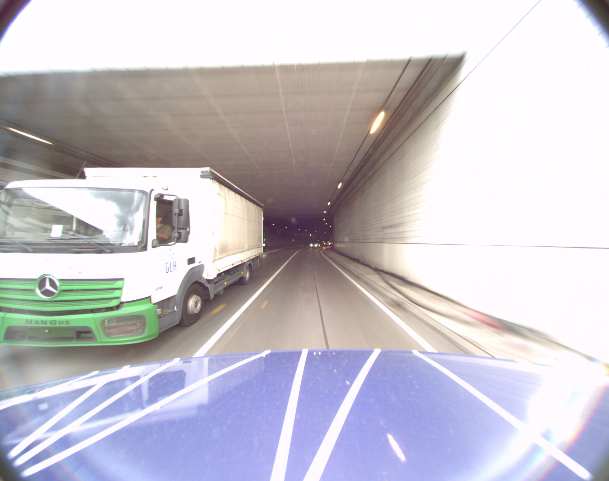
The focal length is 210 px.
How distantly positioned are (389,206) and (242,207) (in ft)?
18.8

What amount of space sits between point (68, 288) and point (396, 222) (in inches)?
327

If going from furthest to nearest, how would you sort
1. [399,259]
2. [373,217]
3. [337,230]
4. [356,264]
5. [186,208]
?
[337,230]
[356,264]
[373,217]
[399,259]
[186,208]

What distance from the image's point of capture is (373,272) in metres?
9.92

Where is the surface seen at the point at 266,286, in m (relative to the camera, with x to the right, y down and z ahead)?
(-1.44, 1.60, 7.86)

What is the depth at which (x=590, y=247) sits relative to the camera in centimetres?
245

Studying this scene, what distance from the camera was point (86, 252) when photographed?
2.78 m

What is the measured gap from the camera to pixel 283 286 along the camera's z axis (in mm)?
7712

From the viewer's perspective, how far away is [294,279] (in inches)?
357

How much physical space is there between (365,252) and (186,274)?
10.2 metres

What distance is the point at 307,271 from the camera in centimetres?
1138

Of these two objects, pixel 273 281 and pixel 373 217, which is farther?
pixel 373 217

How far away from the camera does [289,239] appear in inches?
2287

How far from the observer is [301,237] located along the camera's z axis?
220ft

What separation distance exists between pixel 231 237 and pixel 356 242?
420 inches

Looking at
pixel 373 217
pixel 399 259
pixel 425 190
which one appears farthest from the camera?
pixel 373 217

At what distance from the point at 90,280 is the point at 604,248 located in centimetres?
598

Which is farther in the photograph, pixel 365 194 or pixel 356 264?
pixel 356 264

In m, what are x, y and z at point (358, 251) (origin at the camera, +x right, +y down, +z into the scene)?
(3.48, 0.57, 14.18)

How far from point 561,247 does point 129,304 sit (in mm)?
5554

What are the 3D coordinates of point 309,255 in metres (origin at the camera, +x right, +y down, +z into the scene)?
(0.37, 1.25, 21.44)

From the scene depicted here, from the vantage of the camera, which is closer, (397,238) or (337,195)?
(397,238)

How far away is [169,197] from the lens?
4.24 metres
